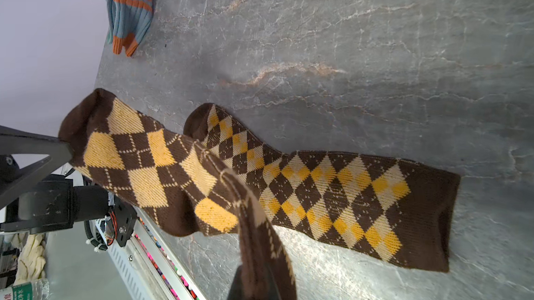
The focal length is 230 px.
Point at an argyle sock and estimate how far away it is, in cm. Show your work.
Position in the image: (373, 205)
Edges: (306, 234), (329, 151)
Apparent size = sqrt((329 - 306)**2 + (234 - 151)**2) = 86 px
Physical size ~ 7.5 cm
Depth = focal length * physical size / apparent size = 230 * 7.5 / 86 = 20.1 cm
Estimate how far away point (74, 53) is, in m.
0.57
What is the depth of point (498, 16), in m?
0.16
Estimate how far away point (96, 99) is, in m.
0.21
